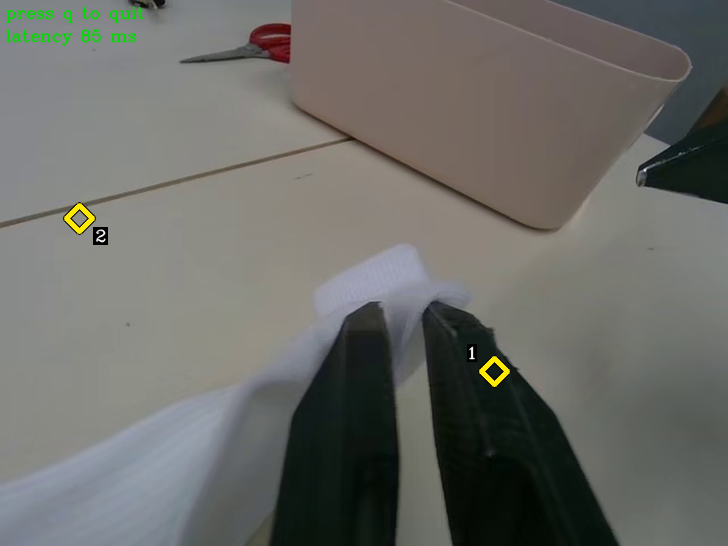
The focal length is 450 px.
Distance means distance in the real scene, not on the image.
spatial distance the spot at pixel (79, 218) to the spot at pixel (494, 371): 18.6 cm
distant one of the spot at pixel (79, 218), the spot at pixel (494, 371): the spot at pixel (79, 218)
